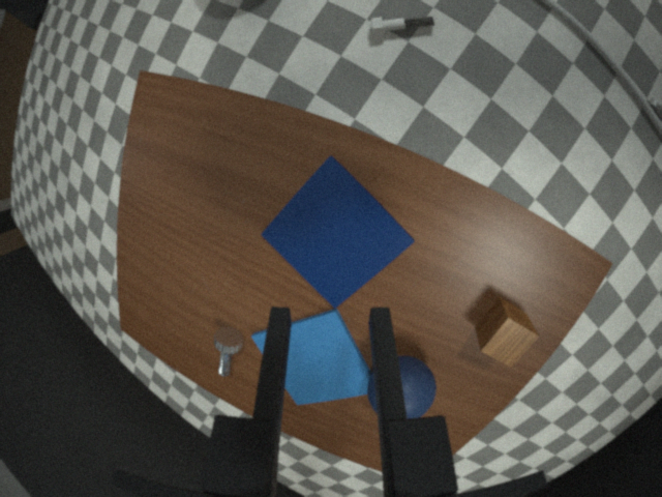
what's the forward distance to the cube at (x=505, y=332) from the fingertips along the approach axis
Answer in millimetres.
28 mm more.
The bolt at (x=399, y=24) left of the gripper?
No.
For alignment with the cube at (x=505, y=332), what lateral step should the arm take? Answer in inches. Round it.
I'd say 5 in right.
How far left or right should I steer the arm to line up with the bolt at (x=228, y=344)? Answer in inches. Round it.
From here, 4 in left.
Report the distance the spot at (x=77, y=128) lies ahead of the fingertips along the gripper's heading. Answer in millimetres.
Around 227 mm to go.
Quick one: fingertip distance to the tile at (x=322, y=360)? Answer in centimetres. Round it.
roughly 16 cm
